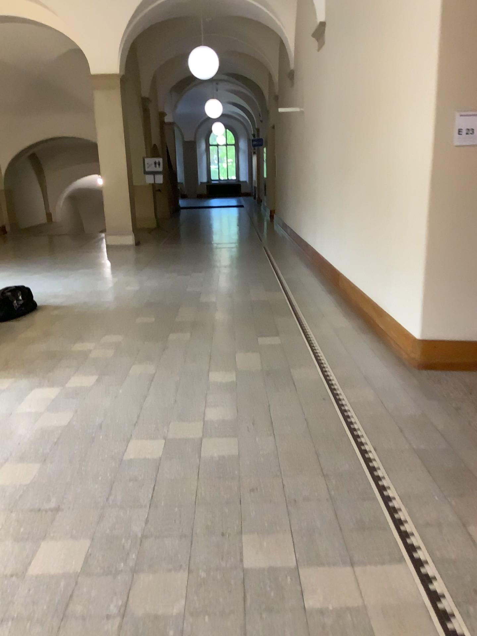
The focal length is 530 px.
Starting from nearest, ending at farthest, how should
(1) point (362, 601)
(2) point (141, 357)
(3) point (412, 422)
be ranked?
(1) point (362, 601)
(3) point (412, 422)
(2) point (141, 357)

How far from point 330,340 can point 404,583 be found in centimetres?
272

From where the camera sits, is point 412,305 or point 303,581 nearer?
point 303,581

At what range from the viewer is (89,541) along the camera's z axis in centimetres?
209

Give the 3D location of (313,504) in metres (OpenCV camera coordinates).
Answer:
(0.33, 0.84, 2.30)

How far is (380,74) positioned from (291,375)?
2.52 metres

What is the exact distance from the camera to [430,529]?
211 centimetres

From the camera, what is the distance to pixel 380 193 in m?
4.36

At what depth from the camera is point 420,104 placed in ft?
12.0

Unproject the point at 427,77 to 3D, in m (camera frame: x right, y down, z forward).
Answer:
(1.28, -1.58, 3.56)

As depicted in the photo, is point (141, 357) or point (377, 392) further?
point (141, 357)

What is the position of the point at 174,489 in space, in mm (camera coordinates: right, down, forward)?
(-293, 823, 2430)

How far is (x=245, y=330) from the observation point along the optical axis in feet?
15.6

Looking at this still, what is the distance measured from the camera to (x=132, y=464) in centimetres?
264

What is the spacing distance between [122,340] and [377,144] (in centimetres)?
272

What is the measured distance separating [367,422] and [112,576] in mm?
1679

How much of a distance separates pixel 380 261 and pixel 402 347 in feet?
2.67

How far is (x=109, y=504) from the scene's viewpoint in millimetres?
2324

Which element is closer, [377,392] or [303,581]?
[303,581]

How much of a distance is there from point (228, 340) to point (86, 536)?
2535 millimetres

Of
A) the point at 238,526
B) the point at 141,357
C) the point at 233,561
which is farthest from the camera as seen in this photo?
the point at 141,357

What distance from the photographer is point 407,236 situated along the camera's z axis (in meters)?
3.94

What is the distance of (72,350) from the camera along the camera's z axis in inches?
172
